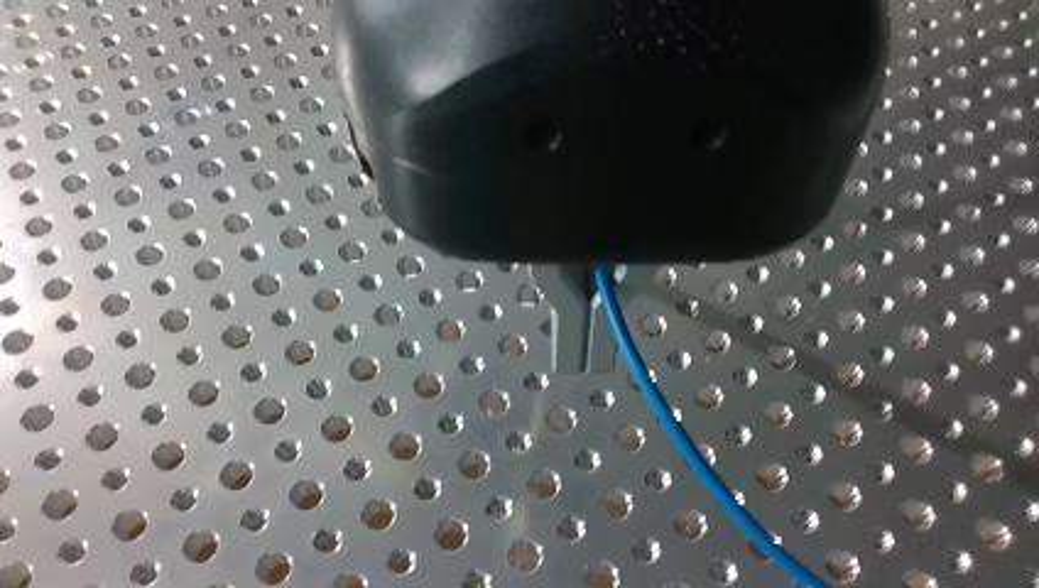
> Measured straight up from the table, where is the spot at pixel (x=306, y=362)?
0.0 cm
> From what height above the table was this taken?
19.7 cm
